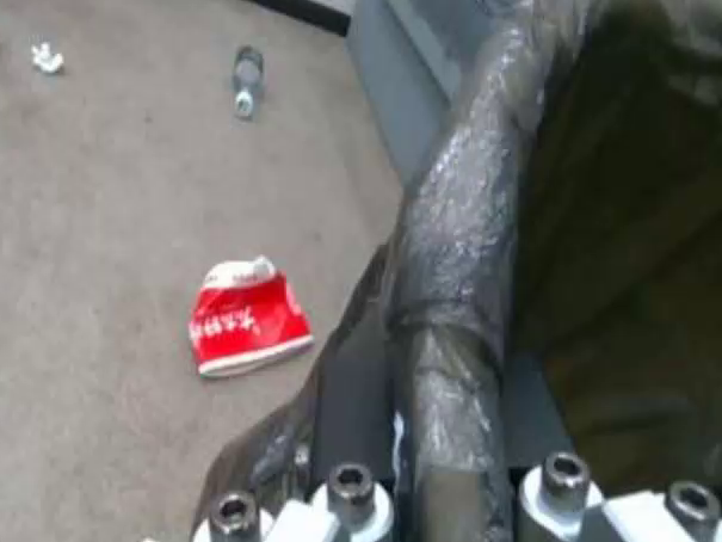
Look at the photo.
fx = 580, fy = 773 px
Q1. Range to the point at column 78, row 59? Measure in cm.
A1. 98.6 cm or so.

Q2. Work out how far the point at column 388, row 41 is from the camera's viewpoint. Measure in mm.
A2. About 1269 mm from the camera.

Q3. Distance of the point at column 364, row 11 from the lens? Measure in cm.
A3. About 146.1 cm from the camera.

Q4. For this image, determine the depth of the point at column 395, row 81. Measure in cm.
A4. The point at column 395, row 81 sits about 121.2 cm away.

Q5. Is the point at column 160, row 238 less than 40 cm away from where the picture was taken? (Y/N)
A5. N

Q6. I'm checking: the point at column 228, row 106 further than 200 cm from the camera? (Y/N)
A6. N

